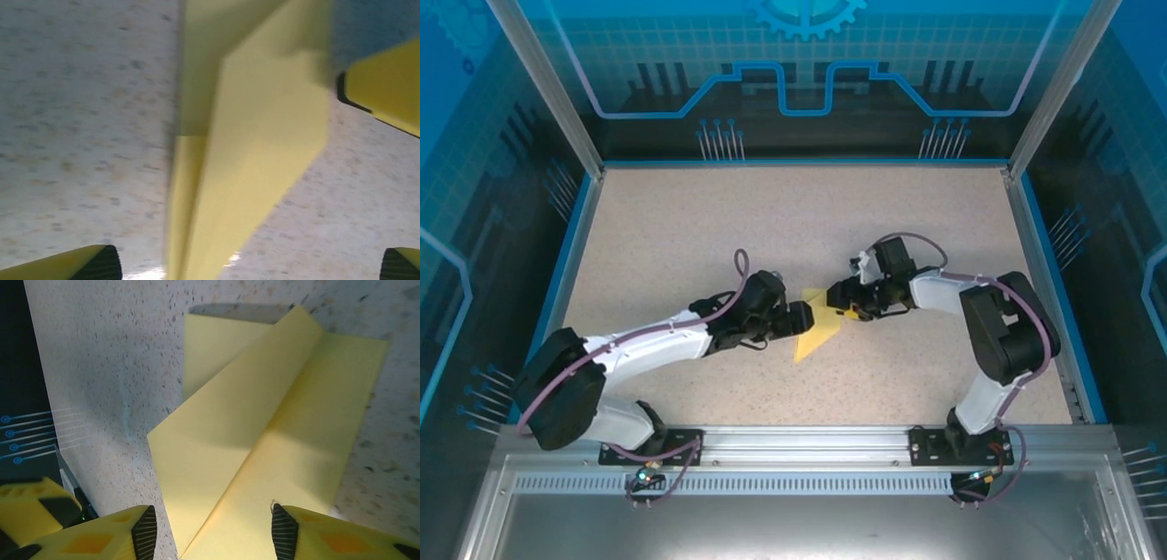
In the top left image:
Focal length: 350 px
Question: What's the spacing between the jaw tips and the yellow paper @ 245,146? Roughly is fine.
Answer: Around 0.10 meters.

